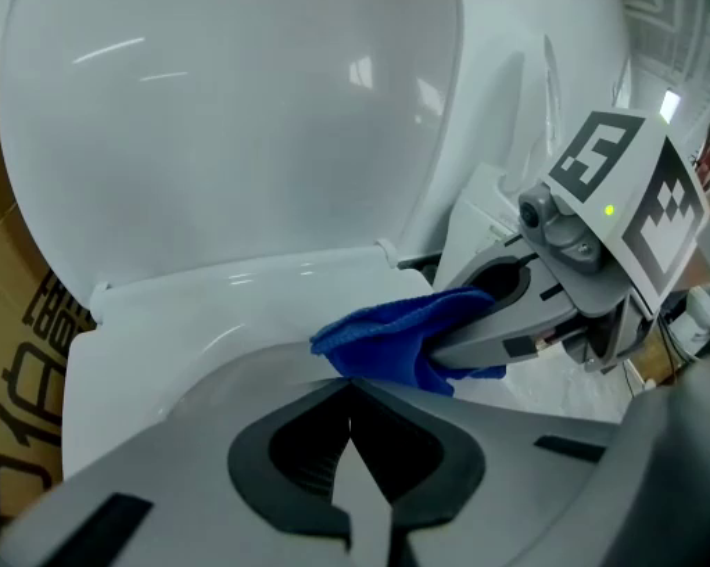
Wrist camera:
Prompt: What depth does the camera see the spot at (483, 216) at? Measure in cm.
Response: 56.1 centimeters

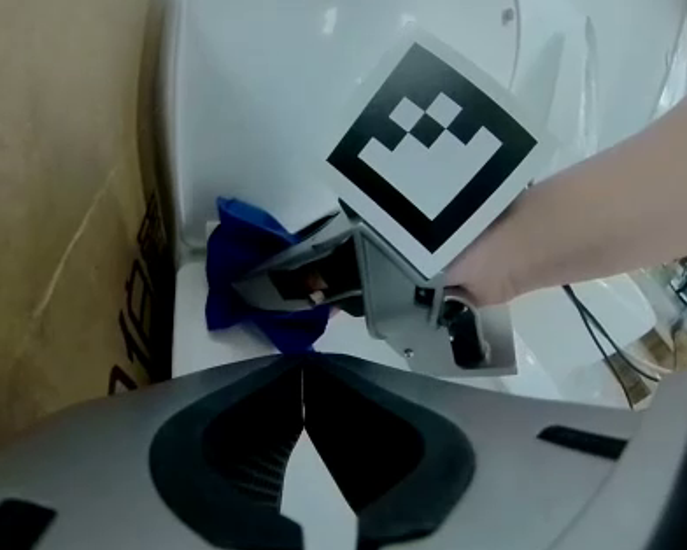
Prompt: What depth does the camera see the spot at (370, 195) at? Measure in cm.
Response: 8.8 centimeters

